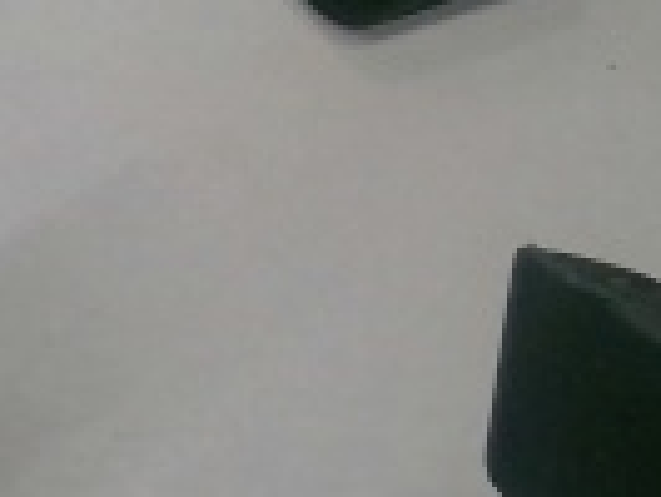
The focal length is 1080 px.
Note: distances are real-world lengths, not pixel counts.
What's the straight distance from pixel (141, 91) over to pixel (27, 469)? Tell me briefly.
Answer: Just about 73 mm.
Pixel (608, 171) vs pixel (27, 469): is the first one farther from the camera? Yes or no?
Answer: yes
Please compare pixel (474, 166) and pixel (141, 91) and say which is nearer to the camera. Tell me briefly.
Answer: Pixel (141, 91) is closer to the camera.
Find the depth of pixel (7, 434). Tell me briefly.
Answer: Roughly 148 mm.
